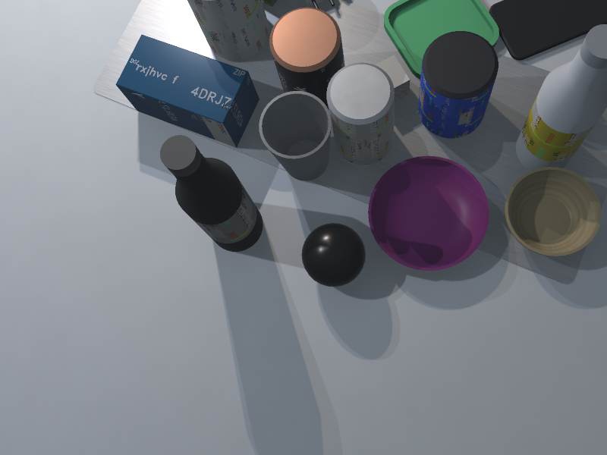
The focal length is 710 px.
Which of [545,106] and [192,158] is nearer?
[192,158]

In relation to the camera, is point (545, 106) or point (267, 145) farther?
point (267, 145)

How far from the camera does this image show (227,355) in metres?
0.76

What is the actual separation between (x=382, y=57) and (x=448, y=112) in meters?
0.14

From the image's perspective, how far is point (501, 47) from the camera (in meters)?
0.81

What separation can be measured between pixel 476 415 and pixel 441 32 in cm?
43.0

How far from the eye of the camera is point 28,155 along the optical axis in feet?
2.79

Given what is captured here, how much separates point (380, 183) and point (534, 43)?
0.24 m

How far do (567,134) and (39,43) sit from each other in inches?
25.01

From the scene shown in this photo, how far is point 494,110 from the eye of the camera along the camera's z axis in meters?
0.80

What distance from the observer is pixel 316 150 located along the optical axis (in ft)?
2.29

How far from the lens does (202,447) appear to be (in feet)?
2.42

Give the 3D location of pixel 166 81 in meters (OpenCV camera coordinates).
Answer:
(-0.149, -0.159, 0.771)

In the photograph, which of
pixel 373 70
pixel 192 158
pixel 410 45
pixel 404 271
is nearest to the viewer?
pixel 192 158

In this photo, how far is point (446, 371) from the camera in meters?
0.73

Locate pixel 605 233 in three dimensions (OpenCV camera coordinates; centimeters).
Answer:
(31.8, 0.6, 74.7)

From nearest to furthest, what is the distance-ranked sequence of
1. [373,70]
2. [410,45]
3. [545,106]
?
[545,106] < [373,70] < [410,45]

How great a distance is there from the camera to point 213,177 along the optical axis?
2.052 feet

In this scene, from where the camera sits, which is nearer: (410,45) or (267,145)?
(267,145)

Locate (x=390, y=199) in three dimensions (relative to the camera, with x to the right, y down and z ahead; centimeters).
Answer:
(9.5, -3.0, 77.3)

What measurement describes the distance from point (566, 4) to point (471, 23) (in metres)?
0.11

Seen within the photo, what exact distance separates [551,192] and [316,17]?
310mm

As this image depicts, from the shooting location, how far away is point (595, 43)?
0.56 m
